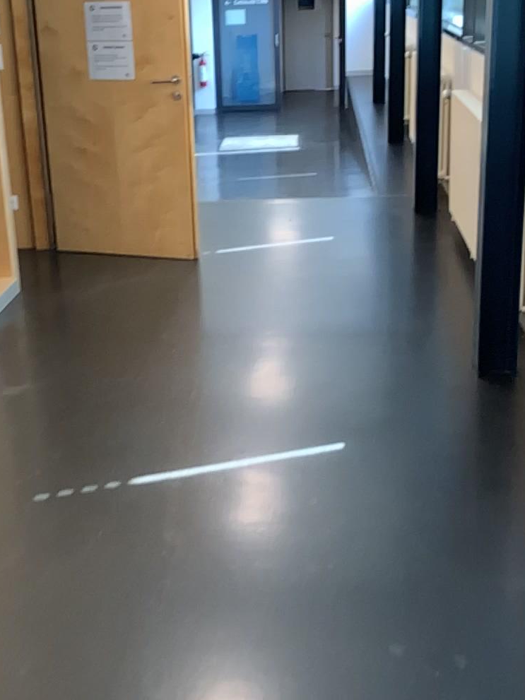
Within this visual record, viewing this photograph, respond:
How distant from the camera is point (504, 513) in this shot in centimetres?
343

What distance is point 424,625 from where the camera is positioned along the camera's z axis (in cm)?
288

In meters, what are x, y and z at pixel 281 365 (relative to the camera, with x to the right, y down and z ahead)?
(0.08, 0.06, 4.71)

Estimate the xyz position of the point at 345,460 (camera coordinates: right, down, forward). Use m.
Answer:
(0.28, 0.37, 3.83)

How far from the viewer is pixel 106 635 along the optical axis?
2877 mm

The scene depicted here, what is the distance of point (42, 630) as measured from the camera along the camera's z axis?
2.90m

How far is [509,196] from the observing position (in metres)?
4.62

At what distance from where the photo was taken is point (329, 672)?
2.70 meters

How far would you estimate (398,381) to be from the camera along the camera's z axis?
14.7 ft

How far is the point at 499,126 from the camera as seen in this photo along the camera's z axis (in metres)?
4.26

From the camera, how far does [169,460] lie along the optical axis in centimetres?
387
